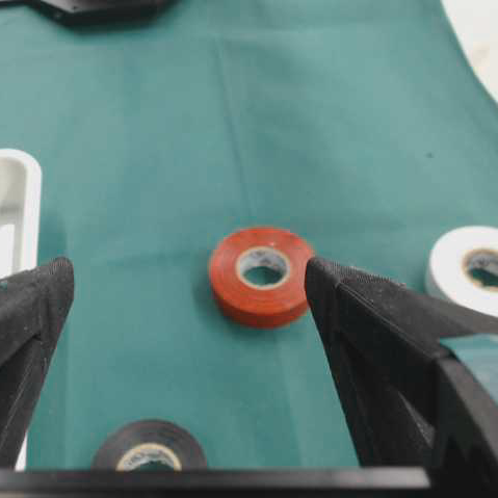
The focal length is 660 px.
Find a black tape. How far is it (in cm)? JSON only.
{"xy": [145, 442], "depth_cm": 37.9}
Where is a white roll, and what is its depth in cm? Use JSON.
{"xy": [475, 262], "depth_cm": 45.9}
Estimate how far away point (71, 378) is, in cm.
42.6
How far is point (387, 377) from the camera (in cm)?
11.5
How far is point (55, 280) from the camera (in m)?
0.15
